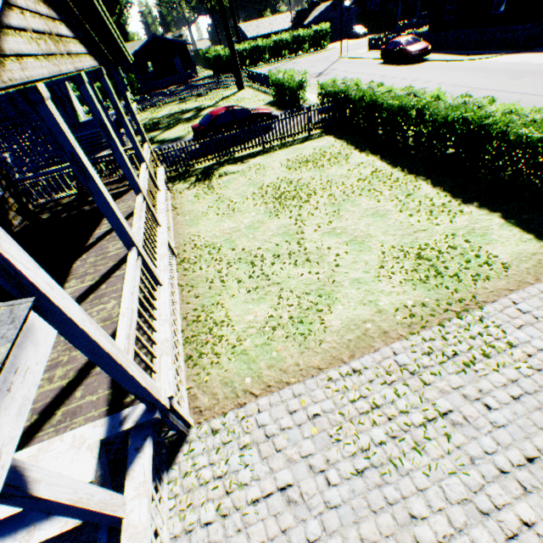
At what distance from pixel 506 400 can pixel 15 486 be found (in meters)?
5.57

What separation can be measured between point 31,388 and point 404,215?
820 cm

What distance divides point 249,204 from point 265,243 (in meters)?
2.52

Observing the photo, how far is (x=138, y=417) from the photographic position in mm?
3551

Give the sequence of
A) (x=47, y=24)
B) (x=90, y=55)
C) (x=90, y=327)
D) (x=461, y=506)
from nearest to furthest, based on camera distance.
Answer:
(x=90, y=327)
(x=461, y=506)
(x=47, y=24)
(x=90, y=55)

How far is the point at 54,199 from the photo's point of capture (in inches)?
416

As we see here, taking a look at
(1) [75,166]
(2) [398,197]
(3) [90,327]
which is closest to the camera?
(3) [90,327]

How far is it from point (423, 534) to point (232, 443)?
2.57 meters

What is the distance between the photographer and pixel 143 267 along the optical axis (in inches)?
201

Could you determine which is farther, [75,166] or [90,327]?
[75,166]

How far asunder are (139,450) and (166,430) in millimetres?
873

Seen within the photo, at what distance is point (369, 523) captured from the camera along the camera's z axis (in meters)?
3.23

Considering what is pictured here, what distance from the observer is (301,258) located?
701 cm

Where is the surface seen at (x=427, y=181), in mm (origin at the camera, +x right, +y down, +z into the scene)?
(4964, -2854, 8656)

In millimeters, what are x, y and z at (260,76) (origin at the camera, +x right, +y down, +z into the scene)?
(-1140, -19375, 27016)

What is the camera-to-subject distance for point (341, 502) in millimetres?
3408

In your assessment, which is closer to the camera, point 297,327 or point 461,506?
point 461,506

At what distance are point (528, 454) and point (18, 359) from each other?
213 inches

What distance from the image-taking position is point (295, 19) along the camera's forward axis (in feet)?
180

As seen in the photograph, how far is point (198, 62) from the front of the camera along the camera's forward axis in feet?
245

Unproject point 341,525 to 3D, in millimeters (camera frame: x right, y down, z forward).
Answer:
(840, 3049, 3258)

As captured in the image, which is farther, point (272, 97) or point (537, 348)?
point (272, 97)

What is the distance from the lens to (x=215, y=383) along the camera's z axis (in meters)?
4.89
